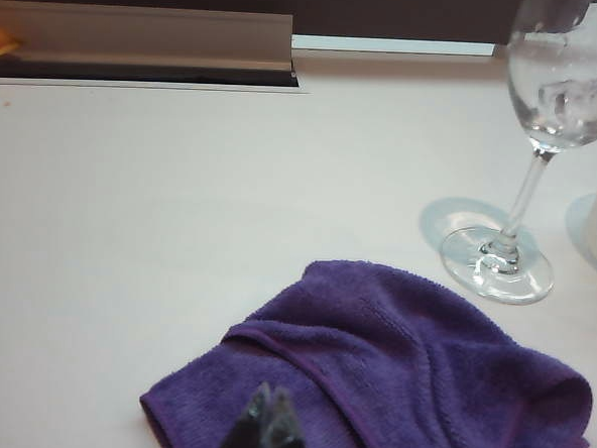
[request] Which is nearer to the camera, would you say: the spot at column 414, row 244 or the purple cloth @ column 386, row 367?
[reply] I'd say the purple cloth @ column 386, row 367.
[request] Is the distance from the camera to the spot at column 437, row 13 smaller than the distance from the camera to the spot at column 354, row 188? Yes or no?
[reply] no
[request] Estimate depth: the spot at column 362, row 60.
[reply] I'd say 60.5 cm.
